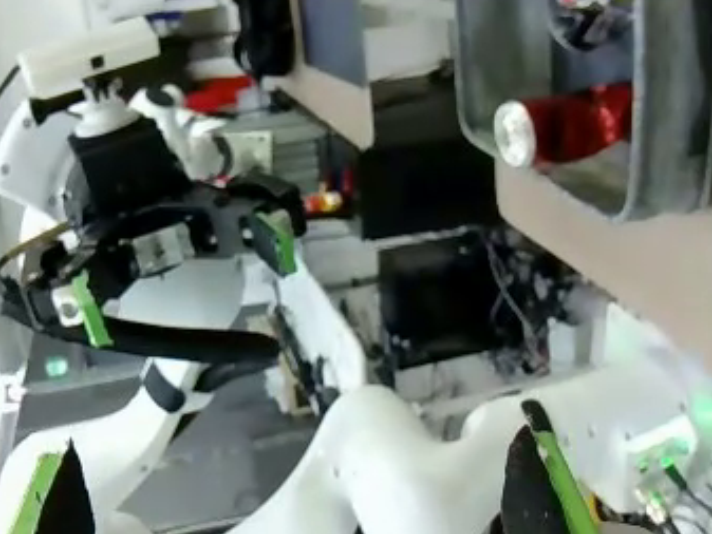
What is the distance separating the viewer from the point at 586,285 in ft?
7.82

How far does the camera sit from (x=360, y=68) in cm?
177.1

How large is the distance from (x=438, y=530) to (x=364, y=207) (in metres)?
1.22

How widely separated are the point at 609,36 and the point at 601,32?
0.038 ft

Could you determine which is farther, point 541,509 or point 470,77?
point 470,77

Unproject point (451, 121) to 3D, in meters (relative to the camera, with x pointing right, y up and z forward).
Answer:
(0.256, 0.381, 2.015)

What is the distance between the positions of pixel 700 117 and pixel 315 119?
1.78 metres

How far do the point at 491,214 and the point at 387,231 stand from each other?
31.2 cm

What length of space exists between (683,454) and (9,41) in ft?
18.76

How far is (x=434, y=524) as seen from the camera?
705mm

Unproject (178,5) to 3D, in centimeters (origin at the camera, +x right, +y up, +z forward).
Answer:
(-127.9, 195.8, 543.8)

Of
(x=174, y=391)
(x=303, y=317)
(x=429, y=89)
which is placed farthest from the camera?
(x=303, y=317)

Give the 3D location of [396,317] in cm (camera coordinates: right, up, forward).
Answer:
(15.4, -19.0, 291.4)

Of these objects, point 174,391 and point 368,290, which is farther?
point 368,290

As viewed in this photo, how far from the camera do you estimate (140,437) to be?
640mm

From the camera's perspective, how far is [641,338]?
2.951 ft

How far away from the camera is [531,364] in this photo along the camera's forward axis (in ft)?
9.43

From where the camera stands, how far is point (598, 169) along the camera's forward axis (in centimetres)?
63.7

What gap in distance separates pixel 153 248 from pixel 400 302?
2531 millimetres

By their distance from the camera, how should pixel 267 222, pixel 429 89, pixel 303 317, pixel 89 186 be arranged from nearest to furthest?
1. pixel 267 222
2. pixel 89 186
3. pixel 429 89
4. pixel 303 317

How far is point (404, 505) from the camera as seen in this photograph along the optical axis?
71.6 centimetres

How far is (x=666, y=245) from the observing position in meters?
0.61

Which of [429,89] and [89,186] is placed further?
[429,89]
